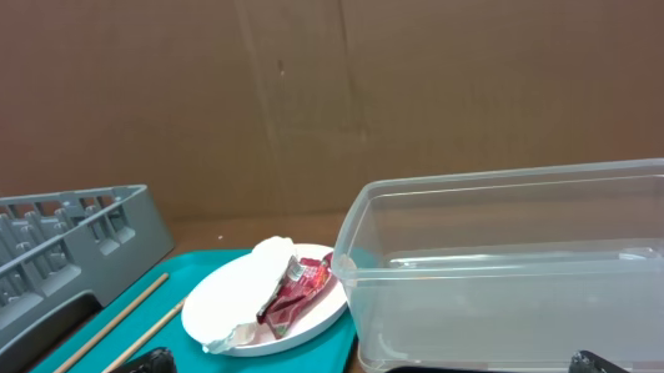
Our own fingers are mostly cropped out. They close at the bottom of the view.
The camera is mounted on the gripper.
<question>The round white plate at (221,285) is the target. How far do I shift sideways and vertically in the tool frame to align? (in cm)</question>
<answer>17.1 left, 18.5 down</answer>
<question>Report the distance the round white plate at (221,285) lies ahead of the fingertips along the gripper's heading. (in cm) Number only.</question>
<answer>31.8</answer>
